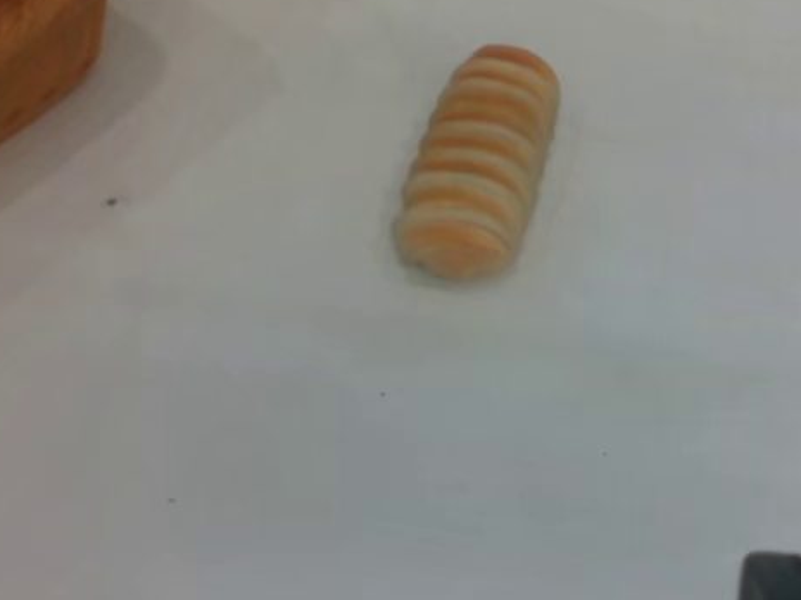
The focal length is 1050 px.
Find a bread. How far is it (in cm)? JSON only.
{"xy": [470, 188], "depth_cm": 49.8}
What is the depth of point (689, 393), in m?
0.491
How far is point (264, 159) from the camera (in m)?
0.544
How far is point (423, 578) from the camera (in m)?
0.438
